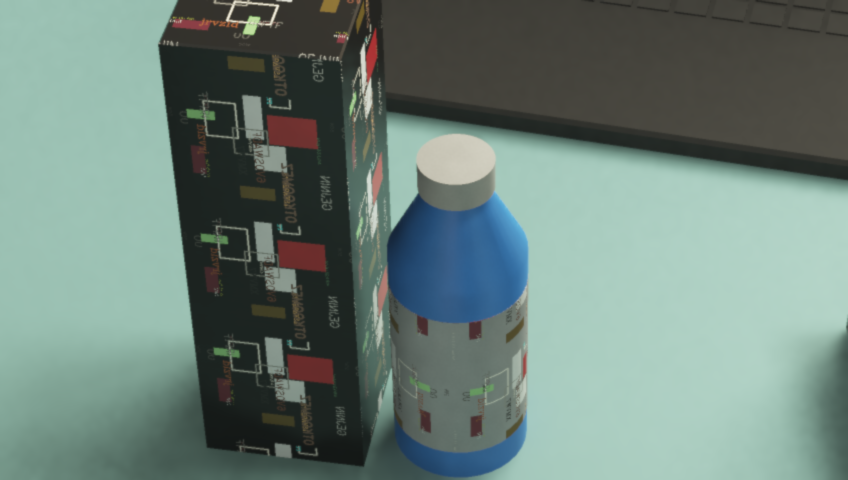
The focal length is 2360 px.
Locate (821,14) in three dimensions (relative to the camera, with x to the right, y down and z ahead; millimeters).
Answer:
(199, -113, 1182)

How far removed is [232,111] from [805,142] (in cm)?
35.1

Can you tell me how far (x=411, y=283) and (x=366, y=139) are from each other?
5.8 cm

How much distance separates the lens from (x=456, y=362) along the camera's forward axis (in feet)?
3.039

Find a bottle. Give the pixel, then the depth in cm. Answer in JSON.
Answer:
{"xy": [458, 315], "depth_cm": 91.0}

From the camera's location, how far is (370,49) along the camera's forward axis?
89.1cm

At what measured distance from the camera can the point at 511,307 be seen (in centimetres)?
91.9

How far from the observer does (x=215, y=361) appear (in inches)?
37.38

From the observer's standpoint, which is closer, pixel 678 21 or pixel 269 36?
pixel 269 36

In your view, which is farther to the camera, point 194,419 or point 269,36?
point 194,419

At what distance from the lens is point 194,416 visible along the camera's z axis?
1.000m

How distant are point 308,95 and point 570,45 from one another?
0.342m

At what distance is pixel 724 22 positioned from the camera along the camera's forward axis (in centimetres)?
118.0

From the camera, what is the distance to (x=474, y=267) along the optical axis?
90.1cm

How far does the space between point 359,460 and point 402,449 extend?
19 millimetres

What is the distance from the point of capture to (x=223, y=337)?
0.940 metres

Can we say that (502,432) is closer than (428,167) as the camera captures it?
No

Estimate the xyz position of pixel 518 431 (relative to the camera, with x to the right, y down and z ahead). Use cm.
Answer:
(3.9, 7.9, 97.2)
